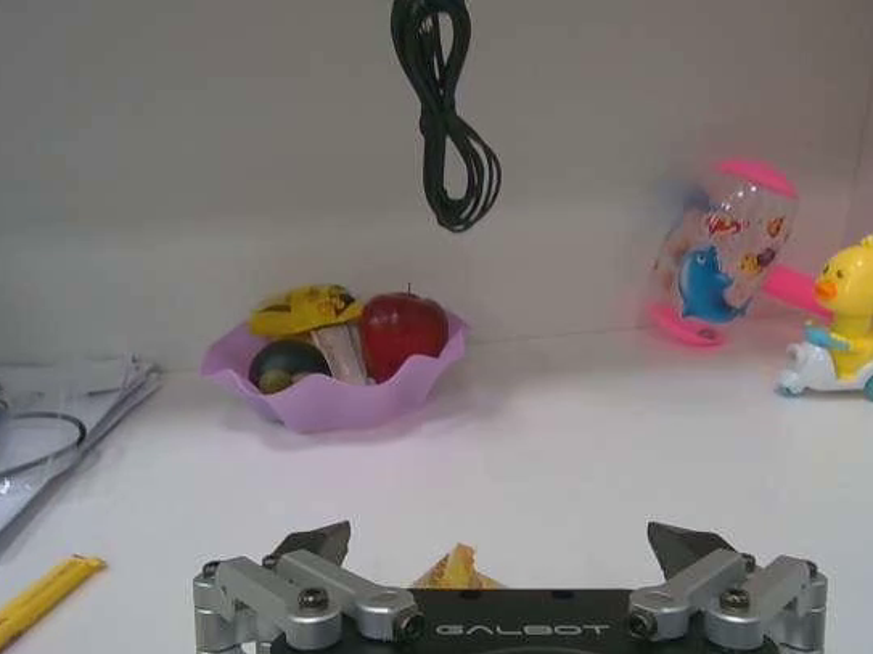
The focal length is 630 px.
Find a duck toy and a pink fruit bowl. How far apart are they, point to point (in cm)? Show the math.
Duck toy: at (840, 357), depth ~ 48.1 cm
Pink fruit bowl: at (322, 402), depth ~ 44.9 cm
Gap across the image ~ 39.2 cm
Depth gap = 48.1 - 44.9 = 3.2 cm
Straight-line distance = sqrt(gap across the image**2 + depth gap**2) = sqrt(39.2**2 + 3.2**2) = 39.3 cm
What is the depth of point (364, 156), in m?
0.575
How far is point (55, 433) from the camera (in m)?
0.456
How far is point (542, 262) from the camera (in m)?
0.636
